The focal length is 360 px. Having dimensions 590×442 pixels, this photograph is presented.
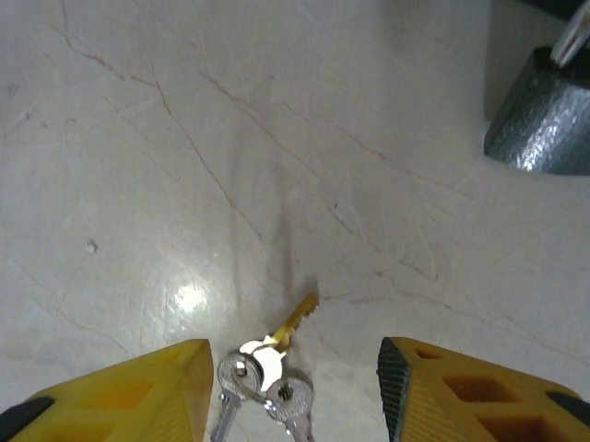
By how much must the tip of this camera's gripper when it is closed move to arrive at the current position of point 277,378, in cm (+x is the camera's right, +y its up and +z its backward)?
(-0.6, -1.8, -2.9)

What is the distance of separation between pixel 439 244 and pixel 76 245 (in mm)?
124

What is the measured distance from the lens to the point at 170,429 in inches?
2.54

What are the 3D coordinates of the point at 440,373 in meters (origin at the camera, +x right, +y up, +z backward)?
(0.029, -0.030, -0.070)

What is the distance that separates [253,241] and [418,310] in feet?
0.183

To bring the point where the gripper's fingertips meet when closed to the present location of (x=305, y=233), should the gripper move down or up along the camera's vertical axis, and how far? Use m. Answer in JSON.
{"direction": "up", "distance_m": 0.032}

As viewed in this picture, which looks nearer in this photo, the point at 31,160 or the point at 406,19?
the point at 406,19

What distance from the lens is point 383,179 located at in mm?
107

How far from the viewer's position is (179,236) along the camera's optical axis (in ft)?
0.399

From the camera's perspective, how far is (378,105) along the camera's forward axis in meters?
0.104

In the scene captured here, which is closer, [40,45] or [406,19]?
[406,19]

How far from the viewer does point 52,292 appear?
0.442ft

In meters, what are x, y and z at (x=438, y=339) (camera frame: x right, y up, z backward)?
(0.046, -0.036, -0.111)

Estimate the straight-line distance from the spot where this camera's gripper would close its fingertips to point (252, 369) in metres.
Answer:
0.037

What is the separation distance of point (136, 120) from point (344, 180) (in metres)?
0.070

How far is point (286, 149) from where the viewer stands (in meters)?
0.111

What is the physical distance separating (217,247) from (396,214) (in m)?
0.058

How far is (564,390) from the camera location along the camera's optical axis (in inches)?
2.52

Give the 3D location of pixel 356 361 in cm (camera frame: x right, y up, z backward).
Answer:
(2.1, -4.5, -11.7)

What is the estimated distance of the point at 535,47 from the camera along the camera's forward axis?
0.095 metres

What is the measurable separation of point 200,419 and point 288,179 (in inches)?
2.71

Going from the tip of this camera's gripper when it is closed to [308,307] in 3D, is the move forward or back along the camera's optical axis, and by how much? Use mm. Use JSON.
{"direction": "forward", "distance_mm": 24}

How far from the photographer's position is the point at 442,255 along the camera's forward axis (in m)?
0.107

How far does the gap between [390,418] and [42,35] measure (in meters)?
0.157
